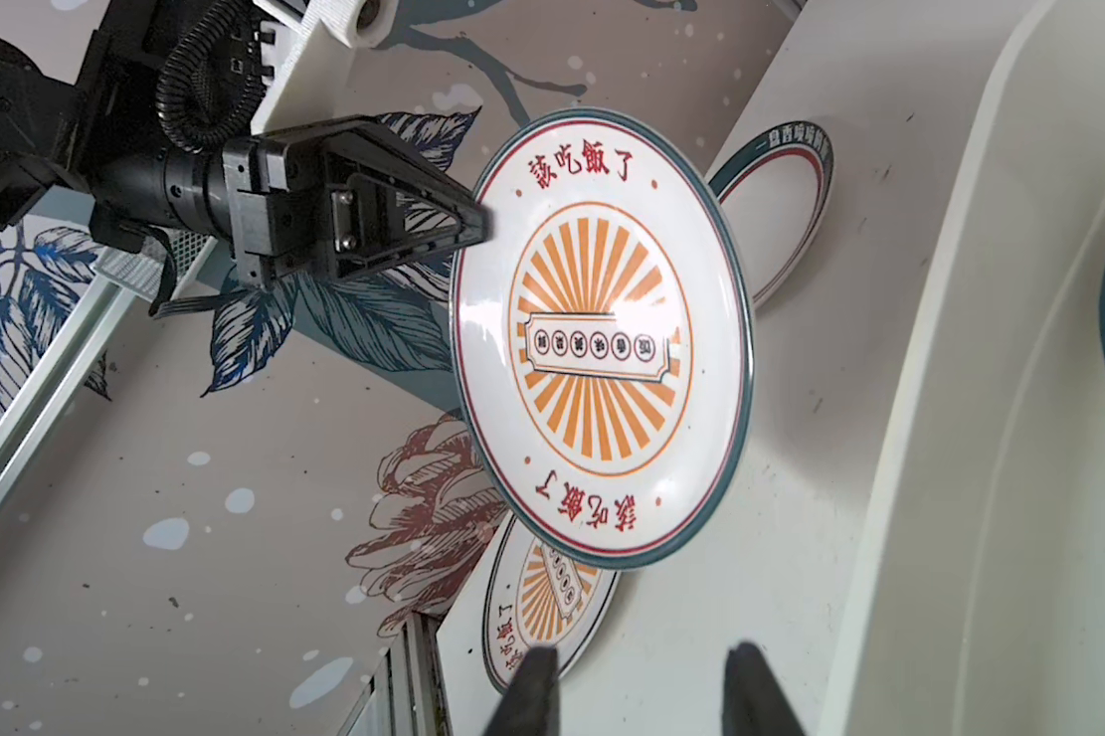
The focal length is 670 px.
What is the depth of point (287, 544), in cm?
63.0
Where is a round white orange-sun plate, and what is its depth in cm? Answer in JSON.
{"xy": [599, 299], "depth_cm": 28.7}
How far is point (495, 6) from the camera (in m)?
0.614
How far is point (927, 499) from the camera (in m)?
0.211
